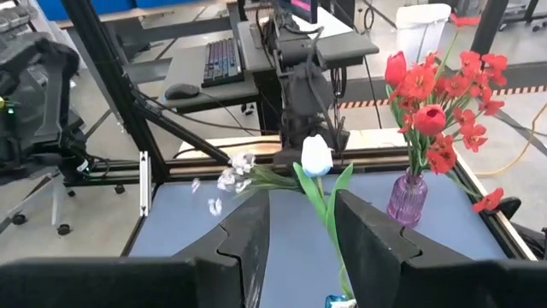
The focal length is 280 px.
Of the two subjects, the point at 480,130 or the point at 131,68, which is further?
the point at 131,68

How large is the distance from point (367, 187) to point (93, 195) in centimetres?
198.3

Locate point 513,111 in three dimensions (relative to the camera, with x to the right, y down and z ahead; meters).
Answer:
(1.971, -0.364, 2.277)

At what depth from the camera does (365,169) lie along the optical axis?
0.684m

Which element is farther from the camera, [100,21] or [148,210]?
[148,210]

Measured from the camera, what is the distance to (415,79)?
0.335 m

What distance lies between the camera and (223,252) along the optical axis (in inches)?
2.34

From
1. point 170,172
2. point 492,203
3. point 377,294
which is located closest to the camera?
point 377,294

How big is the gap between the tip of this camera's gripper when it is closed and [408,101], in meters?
0.337

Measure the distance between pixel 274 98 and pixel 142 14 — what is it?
1.489 metres

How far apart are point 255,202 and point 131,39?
304.1 centimetres

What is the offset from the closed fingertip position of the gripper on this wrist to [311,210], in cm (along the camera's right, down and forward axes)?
(6.5, 10.4, 50.6)

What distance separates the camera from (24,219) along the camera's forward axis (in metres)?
1.790

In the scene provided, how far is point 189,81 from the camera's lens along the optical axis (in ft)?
3.324

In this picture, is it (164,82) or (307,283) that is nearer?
(307,283)

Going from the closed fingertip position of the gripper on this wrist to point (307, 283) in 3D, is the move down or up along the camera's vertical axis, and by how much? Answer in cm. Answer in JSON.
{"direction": "down", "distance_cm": 21.0}

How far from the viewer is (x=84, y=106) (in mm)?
2995

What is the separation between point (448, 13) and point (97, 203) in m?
3.325

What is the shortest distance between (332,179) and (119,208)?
5.441ft

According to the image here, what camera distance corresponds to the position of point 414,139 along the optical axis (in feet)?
1.310

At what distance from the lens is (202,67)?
1.098 m

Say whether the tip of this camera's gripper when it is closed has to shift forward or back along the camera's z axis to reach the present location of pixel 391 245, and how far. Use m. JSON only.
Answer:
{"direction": "back", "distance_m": 0.046}

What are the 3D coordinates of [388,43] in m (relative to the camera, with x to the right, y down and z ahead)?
(1.323, -1.335, 3.267)

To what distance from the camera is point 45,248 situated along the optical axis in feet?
5.261

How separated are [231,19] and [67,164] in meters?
1.764

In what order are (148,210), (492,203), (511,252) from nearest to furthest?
(492,203)
(511,252)
(148,210)

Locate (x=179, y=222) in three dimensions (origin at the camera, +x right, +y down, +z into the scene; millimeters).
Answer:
(-221, 153, 620)
